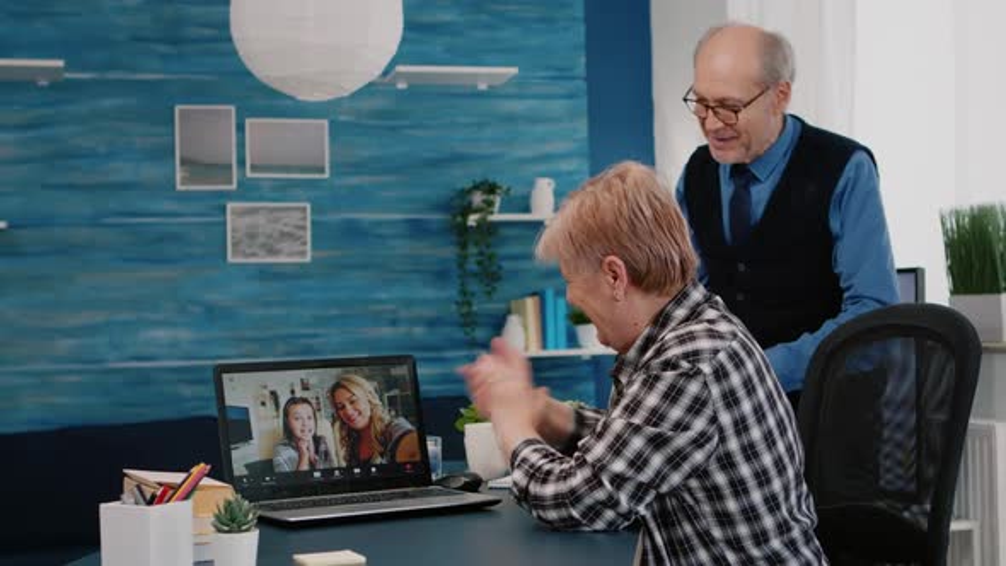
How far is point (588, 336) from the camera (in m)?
5.711
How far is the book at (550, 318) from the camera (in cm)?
571.5
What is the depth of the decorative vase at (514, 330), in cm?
568.0
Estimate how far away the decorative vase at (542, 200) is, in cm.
575.8
